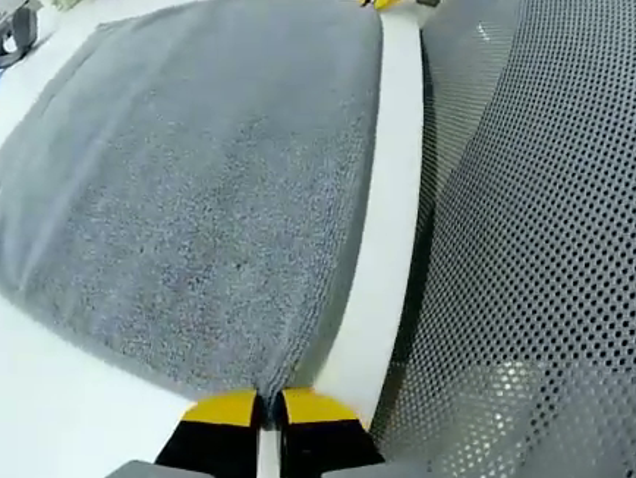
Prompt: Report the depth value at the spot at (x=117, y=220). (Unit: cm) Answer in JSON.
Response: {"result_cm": 15.3}

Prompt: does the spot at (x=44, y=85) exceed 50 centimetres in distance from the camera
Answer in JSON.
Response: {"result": false}

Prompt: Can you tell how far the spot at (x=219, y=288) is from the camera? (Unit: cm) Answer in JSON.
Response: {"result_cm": 13.8}

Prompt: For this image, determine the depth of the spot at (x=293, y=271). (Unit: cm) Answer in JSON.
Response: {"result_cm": 14.1}

